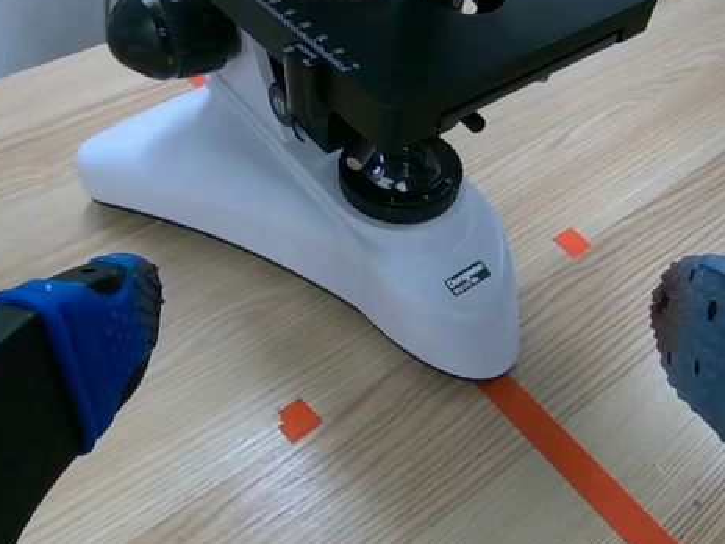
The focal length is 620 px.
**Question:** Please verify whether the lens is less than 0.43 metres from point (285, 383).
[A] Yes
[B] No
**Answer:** A

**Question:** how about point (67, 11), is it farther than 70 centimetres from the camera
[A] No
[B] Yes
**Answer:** B

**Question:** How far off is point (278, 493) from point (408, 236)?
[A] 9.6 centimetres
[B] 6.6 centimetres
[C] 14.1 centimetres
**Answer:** C

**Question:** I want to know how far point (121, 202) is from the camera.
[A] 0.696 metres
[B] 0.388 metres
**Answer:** B

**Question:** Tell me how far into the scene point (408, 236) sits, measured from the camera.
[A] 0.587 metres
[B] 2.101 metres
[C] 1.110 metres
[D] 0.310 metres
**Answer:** D

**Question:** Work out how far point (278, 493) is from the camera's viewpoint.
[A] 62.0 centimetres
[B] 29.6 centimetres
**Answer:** B

